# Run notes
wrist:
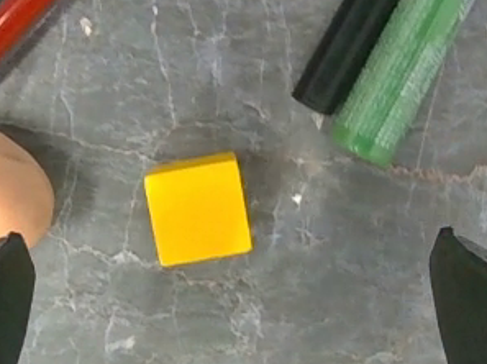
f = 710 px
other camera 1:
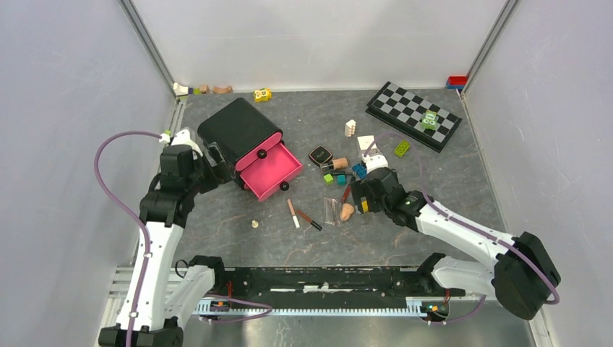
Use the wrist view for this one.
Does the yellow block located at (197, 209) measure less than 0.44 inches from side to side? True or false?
false
